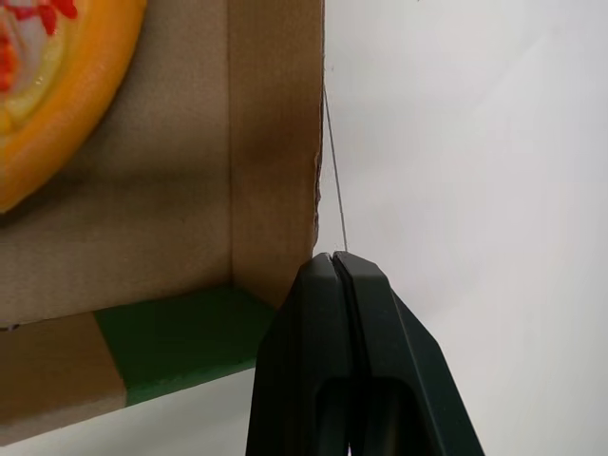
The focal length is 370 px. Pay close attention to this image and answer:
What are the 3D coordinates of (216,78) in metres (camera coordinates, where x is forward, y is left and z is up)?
(0.135, 0.033, 0.055)

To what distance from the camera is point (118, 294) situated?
127 mm

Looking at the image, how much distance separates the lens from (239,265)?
0.144m

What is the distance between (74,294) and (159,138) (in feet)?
0.194

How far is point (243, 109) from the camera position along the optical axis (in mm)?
132

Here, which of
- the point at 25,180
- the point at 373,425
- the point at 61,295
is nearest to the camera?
the point at 373,425

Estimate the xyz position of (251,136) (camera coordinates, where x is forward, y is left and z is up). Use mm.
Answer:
(130, 19, 32)

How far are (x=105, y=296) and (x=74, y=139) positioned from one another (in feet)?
0.176

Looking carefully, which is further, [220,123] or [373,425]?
[220,123]

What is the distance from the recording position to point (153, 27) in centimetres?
12.5

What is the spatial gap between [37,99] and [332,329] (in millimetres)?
95

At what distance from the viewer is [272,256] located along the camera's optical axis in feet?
0.410

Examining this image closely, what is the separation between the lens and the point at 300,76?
0.349 feet

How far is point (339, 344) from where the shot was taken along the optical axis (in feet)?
0.202

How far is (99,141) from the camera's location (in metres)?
0.123

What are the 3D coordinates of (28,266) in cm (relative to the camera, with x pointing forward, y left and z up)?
(11.4, 8.6, -1.2)

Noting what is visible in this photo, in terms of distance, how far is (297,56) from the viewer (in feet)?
0.348

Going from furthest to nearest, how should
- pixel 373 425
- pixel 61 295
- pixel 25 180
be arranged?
1. pixel 61 295
2. pixel 25 180
3. pixel 373 425

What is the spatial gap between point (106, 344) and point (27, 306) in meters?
0.030

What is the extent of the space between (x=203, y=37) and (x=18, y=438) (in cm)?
12.8

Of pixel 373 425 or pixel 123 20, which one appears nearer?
pixel 373 425

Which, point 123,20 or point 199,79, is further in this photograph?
point 199,79

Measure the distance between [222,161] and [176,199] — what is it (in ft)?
0.073
